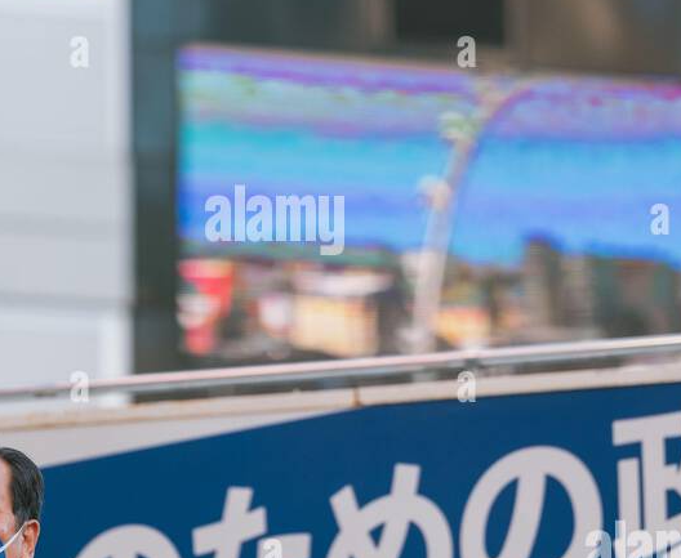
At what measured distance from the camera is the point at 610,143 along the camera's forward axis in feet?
67.5

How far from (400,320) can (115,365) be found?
2.05 meters

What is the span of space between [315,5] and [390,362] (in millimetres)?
11364

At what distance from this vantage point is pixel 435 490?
30.8 feet

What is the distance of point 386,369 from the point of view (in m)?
9.64

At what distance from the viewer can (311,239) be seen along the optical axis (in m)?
19.6

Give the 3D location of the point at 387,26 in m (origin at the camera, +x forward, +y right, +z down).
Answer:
(20.80, 0.36, -1.91)

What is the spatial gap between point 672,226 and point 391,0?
2.80 m

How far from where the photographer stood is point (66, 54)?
1988 centimetres

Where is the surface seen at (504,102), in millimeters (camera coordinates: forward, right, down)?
(20615, 1230, -1322)

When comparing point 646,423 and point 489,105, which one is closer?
point 646,423

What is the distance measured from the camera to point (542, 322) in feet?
65.3

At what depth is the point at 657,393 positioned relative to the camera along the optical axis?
936cm

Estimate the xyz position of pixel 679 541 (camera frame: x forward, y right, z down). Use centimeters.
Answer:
(919, 113, 88)

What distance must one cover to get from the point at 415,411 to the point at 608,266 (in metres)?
10.7

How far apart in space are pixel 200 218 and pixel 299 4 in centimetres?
197

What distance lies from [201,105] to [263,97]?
18.4 inches

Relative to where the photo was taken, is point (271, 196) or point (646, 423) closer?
point (646, 423)

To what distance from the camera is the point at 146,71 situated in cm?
2005

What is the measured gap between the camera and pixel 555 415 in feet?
30.8
